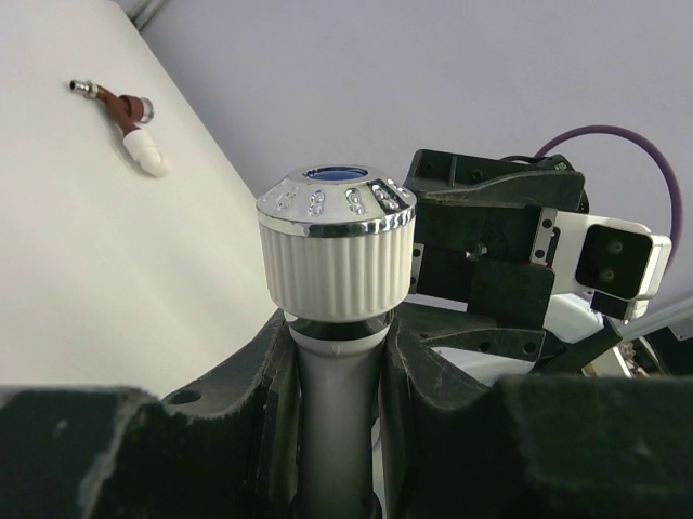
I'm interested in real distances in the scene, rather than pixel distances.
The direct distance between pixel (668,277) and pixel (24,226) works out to 95 centimeters.
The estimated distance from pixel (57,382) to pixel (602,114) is 82 centimeters.
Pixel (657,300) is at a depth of 76 centimeters.
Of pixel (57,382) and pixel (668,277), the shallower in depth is pixel (57,382).
